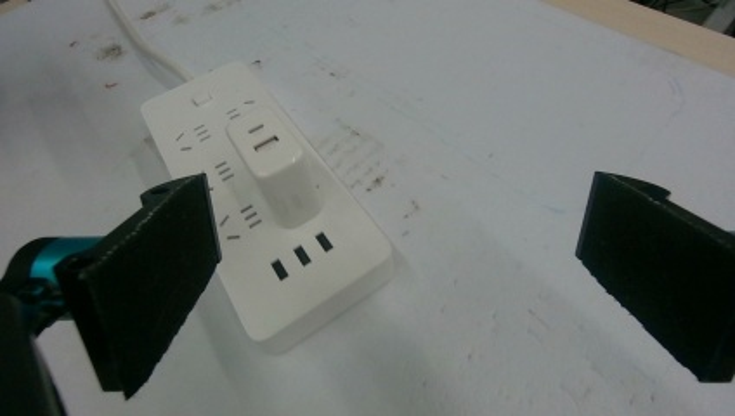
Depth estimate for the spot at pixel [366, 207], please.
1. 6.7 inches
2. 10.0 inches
2
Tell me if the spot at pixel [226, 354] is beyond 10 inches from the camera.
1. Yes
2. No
2
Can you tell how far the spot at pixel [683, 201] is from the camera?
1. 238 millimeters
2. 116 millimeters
1
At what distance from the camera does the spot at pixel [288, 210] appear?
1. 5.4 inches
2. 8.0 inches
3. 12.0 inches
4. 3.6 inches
2
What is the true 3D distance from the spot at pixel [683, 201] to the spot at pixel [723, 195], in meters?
0.026 meters.
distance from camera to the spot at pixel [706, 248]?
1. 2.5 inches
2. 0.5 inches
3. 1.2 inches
1
